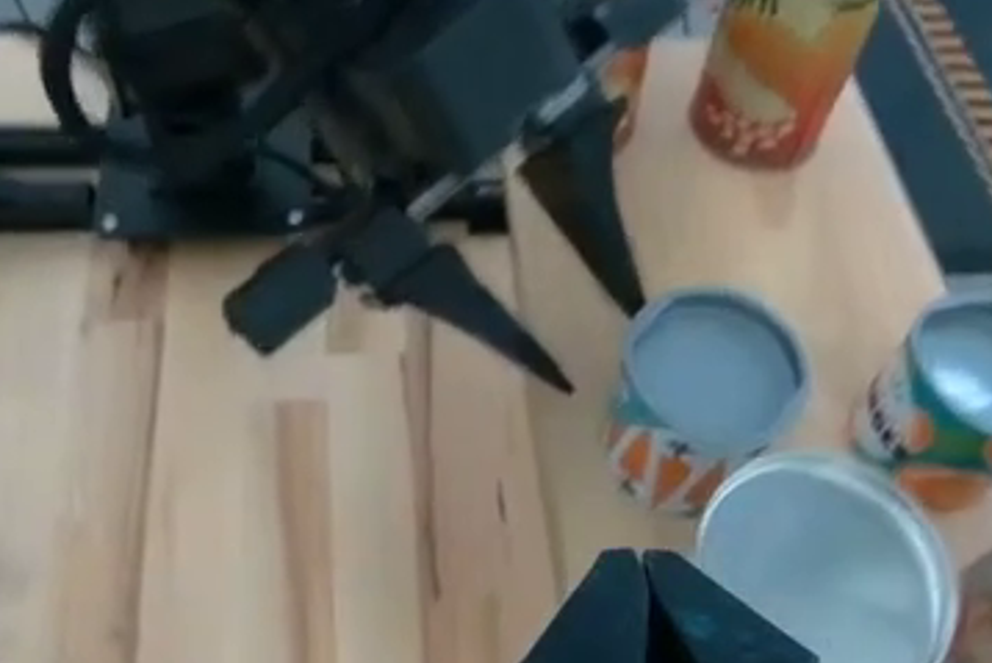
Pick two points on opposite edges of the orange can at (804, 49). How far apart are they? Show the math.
Physical span ~ 6.2 cm
Edge pixels: (719, 21), (855, 66)
Span in pixels = sqrt((855 - 719)**2 + (66 - 21)**2) = 143 px
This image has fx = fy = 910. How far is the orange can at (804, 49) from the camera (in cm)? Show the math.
Distance = focal length * physical span / span in pixels = 910 * 6.2 / 143 = 39.5 cm
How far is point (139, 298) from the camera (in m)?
0.53
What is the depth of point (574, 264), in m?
0.39
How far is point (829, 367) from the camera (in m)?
0.38
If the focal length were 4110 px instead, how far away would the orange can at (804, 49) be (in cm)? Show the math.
Distance = focal length * physical span / span in pixels = 4110 * 6.2 / 143 = 178.2 cm
